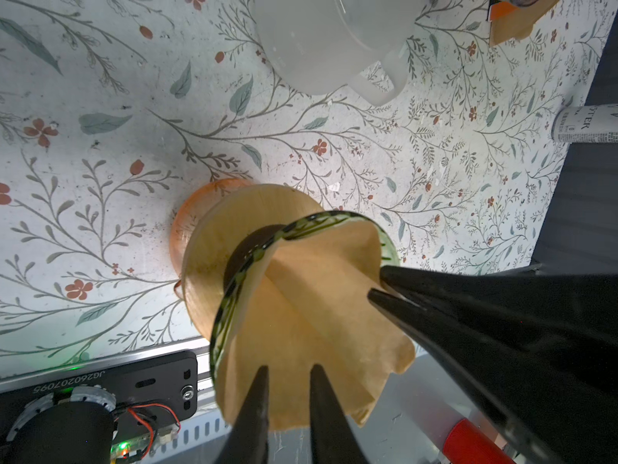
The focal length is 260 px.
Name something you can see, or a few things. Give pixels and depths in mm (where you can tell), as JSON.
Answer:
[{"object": "brown paper coffee filter", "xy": [303, 306]}, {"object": "dripper", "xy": [235, 281], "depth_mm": 86}]

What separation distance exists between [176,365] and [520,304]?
0.257 metres

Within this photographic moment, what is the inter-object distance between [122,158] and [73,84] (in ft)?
0.155

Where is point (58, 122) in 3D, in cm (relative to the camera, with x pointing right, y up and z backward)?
(-16.1, 6.6, -15.5)

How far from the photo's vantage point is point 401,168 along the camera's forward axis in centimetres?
33.7

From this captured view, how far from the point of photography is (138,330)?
0.215m

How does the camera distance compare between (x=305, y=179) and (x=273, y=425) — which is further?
(x=305, y=179)

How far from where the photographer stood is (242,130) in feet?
0.719

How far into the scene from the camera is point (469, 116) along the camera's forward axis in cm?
38.3

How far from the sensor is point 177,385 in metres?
0.237

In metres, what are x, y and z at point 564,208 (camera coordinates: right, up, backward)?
(0.595, 0.051, -0.659)

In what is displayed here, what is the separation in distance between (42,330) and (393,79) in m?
0.319

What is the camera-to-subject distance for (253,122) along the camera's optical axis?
8.77 inches

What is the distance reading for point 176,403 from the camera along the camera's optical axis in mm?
241

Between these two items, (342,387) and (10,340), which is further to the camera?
(10,340)

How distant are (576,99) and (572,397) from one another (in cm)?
70.5

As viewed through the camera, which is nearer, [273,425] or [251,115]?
[273,425]

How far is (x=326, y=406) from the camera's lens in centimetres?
7.4
